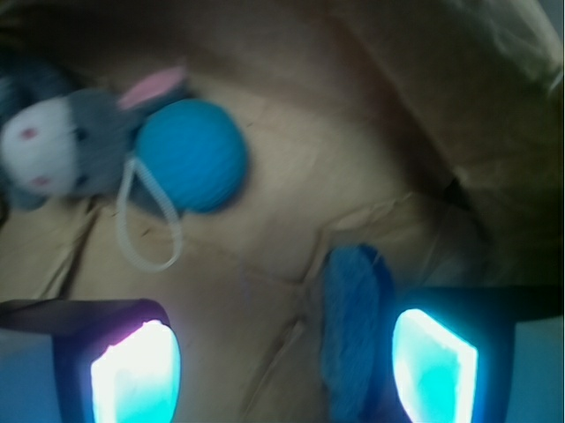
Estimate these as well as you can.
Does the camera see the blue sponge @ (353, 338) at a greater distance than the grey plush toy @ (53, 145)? Yes.
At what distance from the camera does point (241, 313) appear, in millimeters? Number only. 138
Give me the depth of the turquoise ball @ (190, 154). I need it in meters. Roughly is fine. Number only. 0.09
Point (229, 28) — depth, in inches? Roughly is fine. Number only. 4
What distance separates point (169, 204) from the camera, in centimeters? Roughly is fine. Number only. 10
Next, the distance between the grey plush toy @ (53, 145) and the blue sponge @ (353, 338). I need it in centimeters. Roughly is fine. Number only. 12
